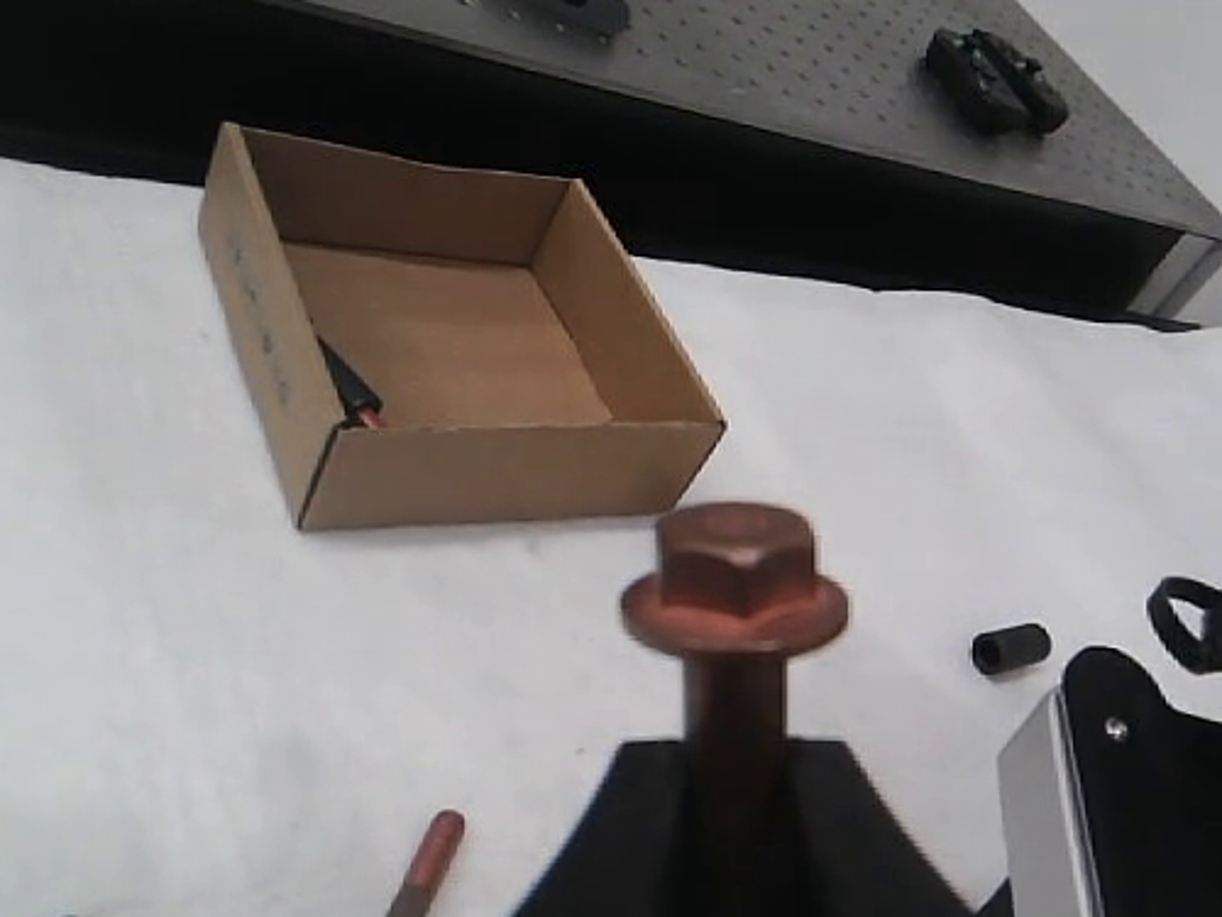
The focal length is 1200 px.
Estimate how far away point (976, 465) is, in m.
0.621
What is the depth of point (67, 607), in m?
0.337
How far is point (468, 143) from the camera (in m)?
0.574
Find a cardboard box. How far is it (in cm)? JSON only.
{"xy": [485, 297], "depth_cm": 51.4}
